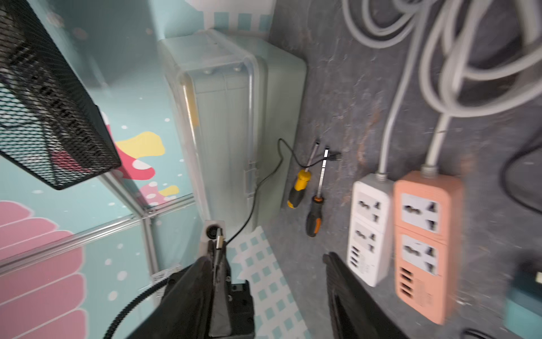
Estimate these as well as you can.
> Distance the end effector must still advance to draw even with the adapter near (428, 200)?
approximately 4 in
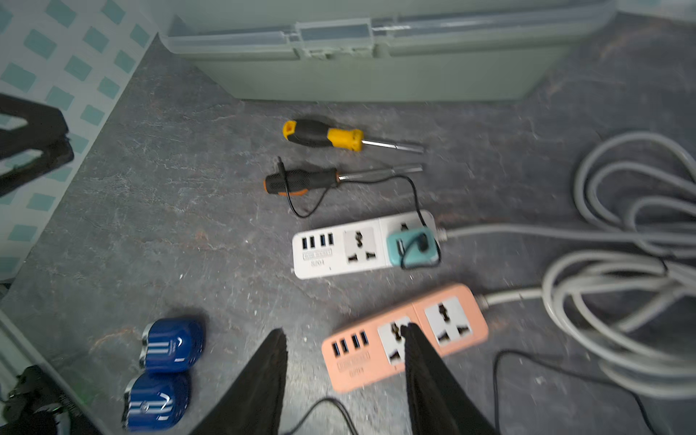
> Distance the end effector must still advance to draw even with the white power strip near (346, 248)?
approximately 6 in
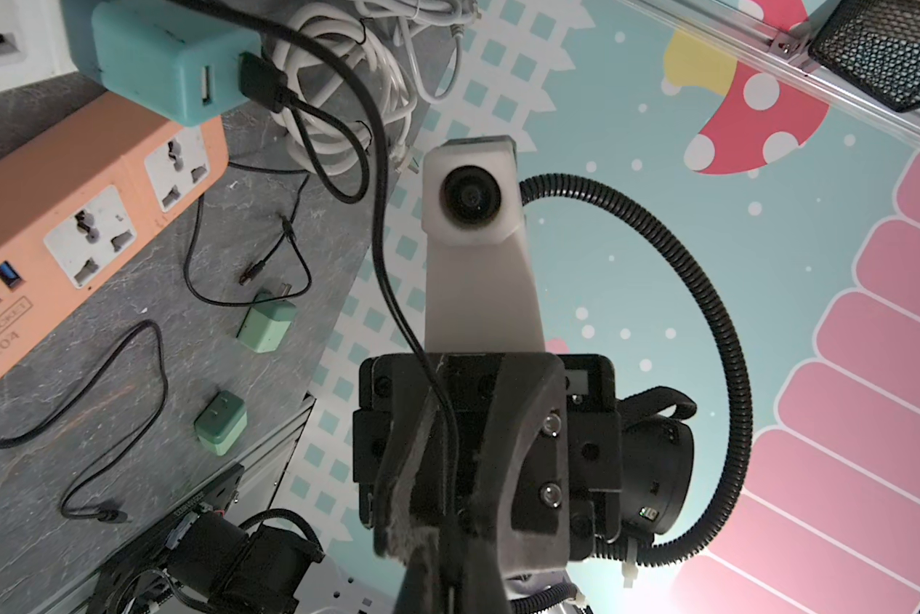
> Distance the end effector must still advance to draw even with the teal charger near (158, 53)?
approximately 4 in
